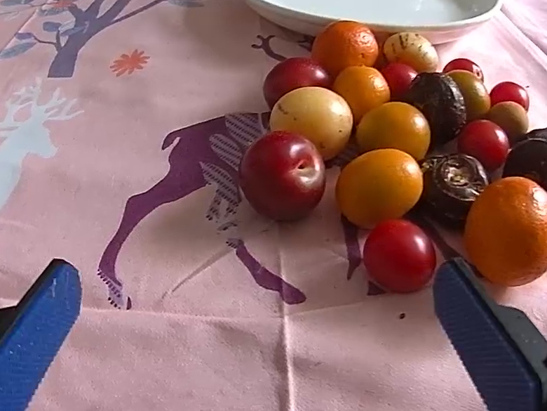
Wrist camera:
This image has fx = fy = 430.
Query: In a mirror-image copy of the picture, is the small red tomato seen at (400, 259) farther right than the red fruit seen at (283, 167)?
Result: No
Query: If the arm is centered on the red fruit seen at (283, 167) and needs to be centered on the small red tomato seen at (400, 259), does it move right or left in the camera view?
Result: Right
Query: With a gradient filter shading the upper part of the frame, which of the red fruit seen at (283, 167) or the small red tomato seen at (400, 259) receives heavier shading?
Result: The red fruit
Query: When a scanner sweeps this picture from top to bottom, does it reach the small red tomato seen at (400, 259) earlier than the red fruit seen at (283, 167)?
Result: No
